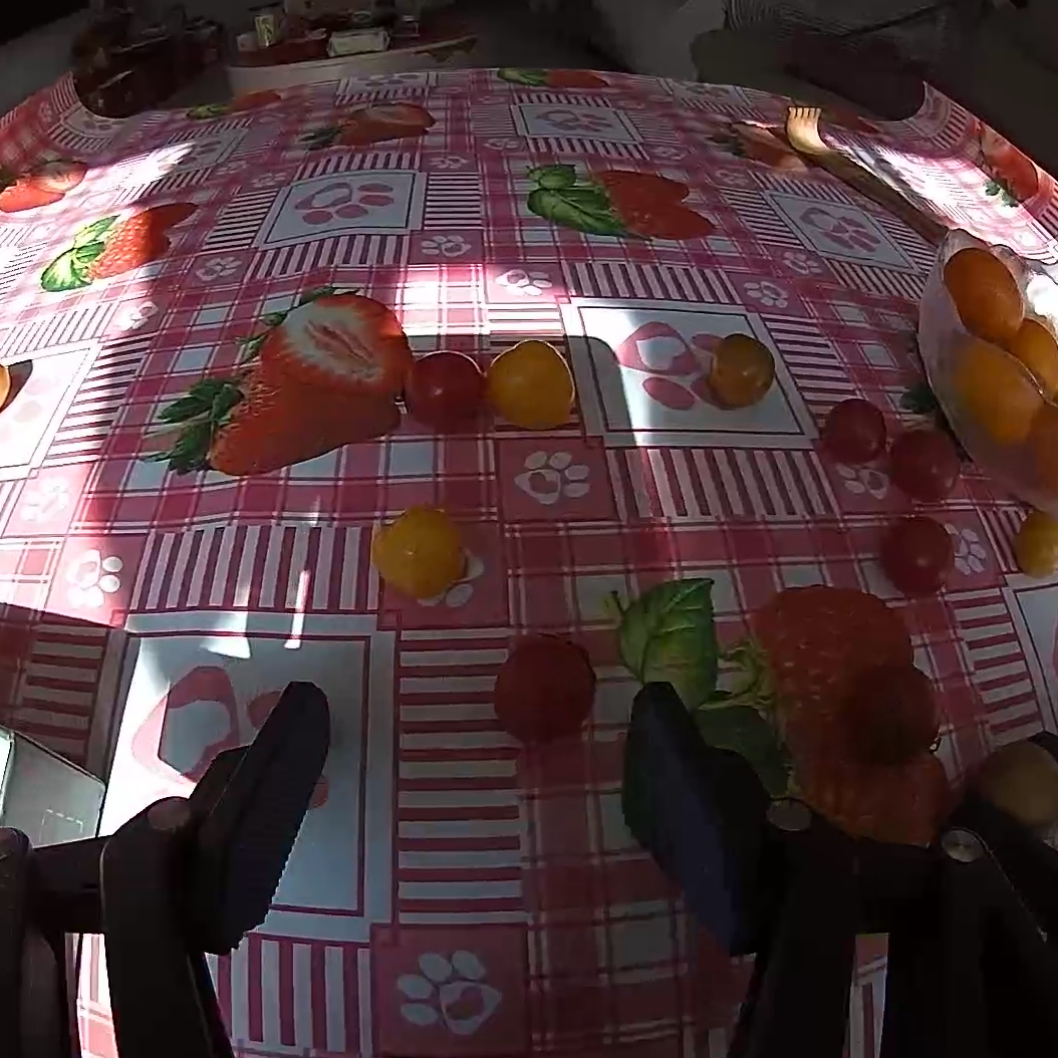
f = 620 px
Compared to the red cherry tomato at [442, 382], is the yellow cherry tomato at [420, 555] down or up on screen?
down

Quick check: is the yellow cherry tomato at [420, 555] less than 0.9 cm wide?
no

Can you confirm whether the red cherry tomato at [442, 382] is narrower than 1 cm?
no

